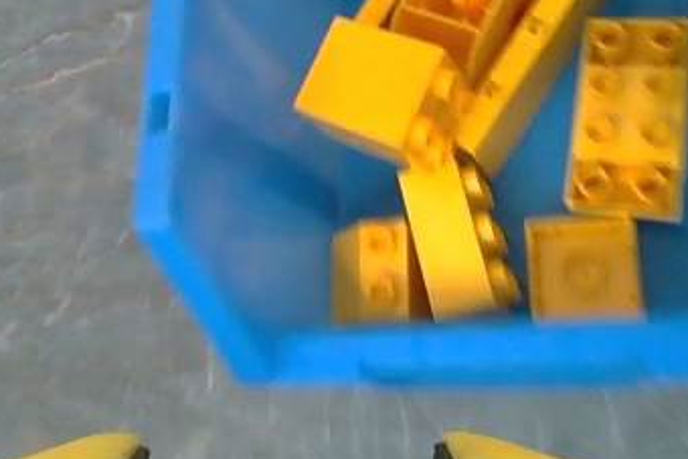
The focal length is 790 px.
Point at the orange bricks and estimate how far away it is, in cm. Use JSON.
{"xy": [630, 108], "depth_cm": 24.4}
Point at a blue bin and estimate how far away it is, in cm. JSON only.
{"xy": [444, 350], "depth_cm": 21.4}
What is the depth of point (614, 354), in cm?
19.6
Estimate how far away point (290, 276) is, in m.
0.25
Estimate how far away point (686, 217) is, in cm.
24.3
